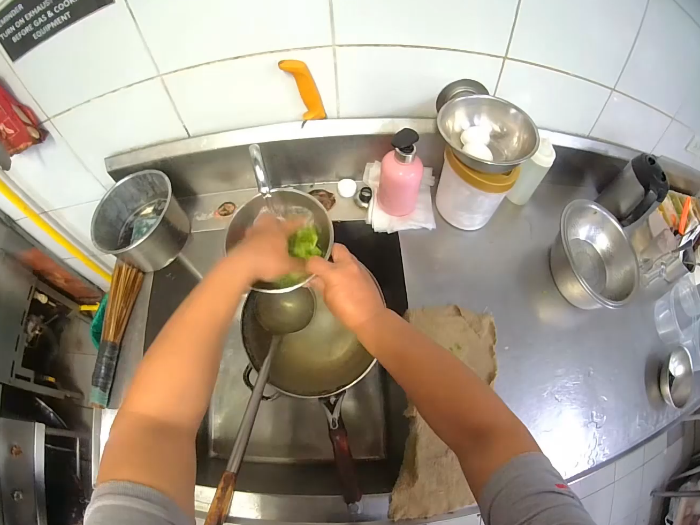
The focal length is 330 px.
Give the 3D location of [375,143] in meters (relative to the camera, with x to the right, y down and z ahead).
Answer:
(0.054, -0.227, 0.606)

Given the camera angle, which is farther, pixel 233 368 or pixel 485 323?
pixel 233 368

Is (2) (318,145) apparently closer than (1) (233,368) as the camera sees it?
Yes

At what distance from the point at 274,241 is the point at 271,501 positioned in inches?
17.40

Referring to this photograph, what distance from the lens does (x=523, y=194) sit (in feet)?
2.200

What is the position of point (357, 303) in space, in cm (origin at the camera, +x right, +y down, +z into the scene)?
(1.0, 5.5, 44.1)

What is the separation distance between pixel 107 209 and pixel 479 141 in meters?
0.764

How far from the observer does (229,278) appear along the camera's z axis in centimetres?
37.3

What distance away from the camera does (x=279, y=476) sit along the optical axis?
3.193 ft

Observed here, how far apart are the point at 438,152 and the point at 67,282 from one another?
65.69 inches

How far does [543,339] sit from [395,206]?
0.403 meters

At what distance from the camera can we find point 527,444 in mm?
285

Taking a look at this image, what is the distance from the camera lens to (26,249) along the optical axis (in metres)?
0.851

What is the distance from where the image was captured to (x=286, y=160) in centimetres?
63.7

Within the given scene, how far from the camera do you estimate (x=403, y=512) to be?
0.428 m

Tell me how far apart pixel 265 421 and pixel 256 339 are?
335 mm

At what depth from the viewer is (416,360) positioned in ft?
1.282

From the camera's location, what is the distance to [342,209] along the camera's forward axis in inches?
26.82

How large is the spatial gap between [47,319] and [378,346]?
180.6cm

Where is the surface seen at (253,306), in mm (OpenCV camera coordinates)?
(-195, 90, 647)
